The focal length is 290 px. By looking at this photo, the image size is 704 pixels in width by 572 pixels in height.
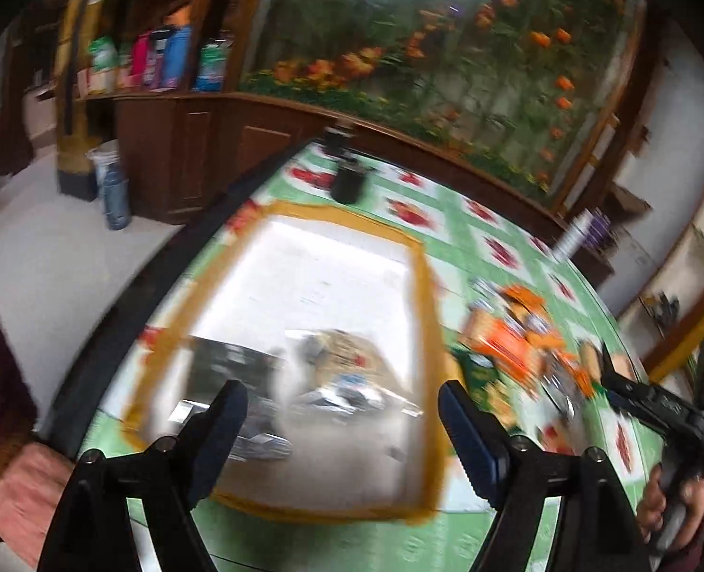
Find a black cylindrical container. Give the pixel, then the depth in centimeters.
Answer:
[348, 180], 41.9 centimeters

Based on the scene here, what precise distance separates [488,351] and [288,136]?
4.230 ft

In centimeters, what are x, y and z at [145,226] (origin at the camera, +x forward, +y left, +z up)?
(129.7, 114.2, 34.9)

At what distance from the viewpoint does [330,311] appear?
0.269 meters

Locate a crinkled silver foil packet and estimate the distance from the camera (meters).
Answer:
(225, 365), 0.169 meters

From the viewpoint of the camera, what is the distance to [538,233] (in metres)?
1.390

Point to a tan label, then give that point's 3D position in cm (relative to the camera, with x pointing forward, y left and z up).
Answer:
(341, 365), at (18.4, 0.7, -5.1)

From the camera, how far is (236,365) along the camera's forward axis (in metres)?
0.172

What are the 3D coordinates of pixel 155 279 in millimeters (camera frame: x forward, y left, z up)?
(221, 177, 8)

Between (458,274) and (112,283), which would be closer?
(458,274)

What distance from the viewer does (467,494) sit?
17.4 cm

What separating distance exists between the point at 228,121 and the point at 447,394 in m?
1.495

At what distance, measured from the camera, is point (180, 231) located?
296 millimetres

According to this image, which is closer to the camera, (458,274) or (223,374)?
(223,374)

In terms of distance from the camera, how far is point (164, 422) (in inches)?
5.43

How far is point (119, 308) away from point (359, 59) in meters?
1.313

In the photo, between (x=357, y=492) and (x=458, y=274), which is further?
(x=458, y=274)

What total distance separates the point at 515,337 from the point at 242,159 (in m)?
1.427

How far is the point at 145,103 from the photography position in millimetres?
914

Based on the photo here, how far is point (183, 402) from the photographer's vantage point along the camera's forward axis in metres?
0.138
